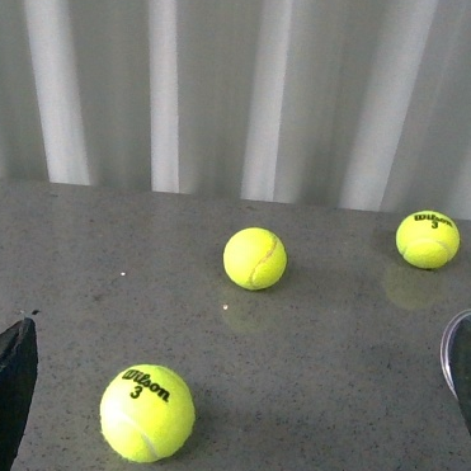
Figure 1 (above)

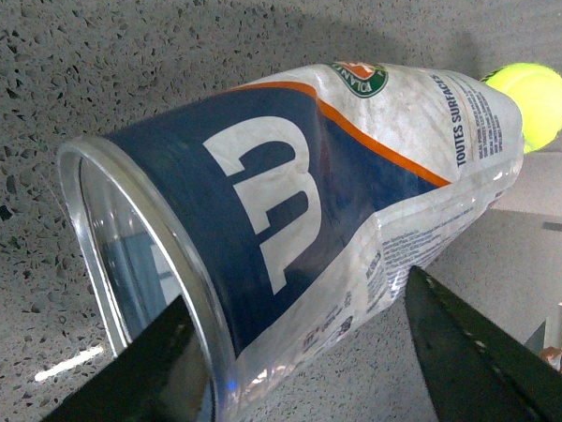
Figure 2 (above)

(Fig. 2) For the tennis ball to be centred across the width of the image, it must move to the left.
